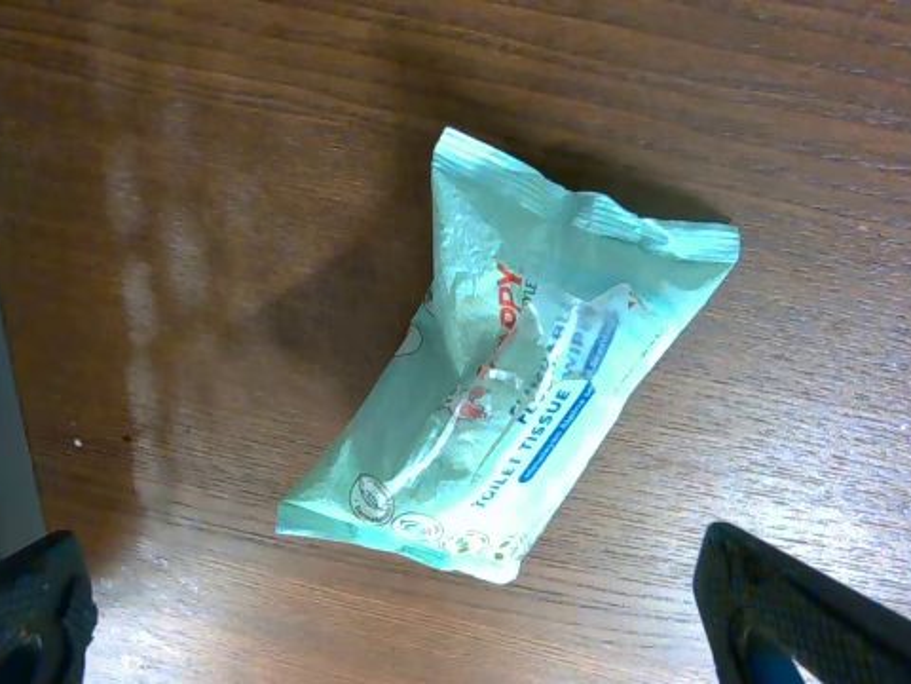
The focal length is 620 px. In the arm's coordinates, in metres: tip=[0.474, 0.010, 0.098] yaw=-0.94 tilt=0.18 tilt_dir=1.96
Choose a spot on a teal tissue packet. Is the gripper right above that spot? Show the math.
Teal tissue packet: pixel (574, 282)
Where the gripper would land: (441, 359)
Offset right in the image ≈ 0.031 m
Offset up in the image ≈ 0.023 m
Image right, in the arm's axes = (cos(yaw), sin(yaw)) = (cos(-0.94), sin(-0.94)) = (0.590, -0.808)
Image up, in the arm's axes = (-sin(yaw), cos(yaw)) = (0.808, 0.590)
Move = offset right × image right + offset up × image up = 0.031 × (0.590, -0.808) + 0.023 × (0.808, 0.590) = (0.037, -0.011) m
New position = tip + move = (0.474, 0.010) + (0.037, -0.011) = (0.511, -0.001) m
Distance to move = √(0.037² + (-0.011)²) = 0.039 m
Lined up (within 0.02 m)? 0.039 ≥ 0.02, so no
